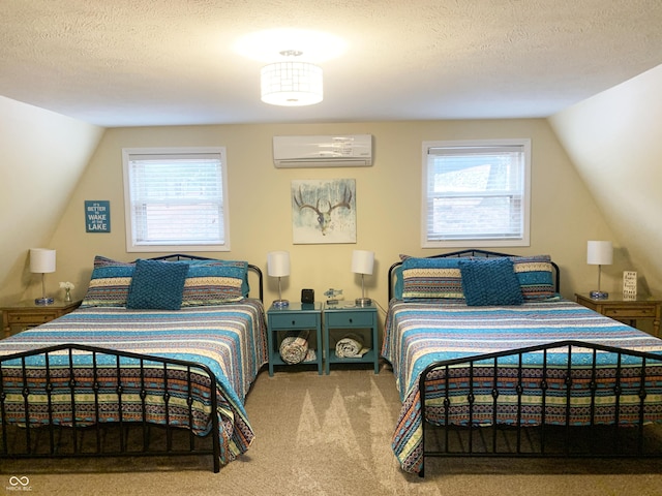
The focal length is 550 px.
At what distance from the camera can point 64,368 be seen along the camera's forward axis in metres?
2.84

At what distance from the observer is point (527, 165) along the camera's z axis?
16.0 ft

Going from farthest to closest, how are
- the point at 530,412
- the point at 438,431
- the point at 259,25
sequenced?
the point at 438,431
the point at 530,412
the point at 259,25

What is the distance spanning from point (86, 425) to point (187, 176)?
2.69 metres

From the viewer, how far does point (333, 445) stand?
317cm

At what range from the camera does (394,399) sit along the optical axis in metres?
3.90

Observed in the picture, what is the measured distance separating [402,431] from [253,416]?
4.15ft

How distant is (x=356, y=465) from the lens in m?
2.93

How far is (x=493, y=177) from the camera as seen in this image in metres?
4.95

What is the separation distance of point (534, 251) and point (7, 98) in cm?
429

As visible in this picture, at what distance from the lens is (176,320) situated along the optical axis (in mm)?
3879

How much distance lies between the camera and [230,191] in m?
4.95

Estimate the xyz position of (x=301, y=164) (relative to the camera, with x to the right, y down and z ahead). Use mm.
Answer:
(-263, -741, 4855)

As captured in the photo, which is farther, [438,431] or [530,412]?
[438,431]

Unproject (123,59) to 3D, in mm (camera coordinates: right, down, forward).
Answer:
(-1033, -940, 2715)

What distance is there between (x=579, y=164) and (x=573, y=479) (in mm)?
2841

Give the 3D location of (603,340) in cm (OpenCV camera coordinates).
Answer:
(158, 54, 317)

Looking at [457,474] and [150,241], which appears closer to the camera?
[457,474]

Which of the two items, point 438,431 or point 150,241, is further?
point 150,241

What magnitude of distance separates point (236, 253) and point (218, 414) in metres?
2.36

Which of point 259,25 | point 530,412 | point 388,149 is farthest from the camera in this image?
point 388,149

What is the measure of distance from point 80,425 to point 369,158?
3.09m

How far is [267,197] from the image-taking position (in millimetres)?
4949
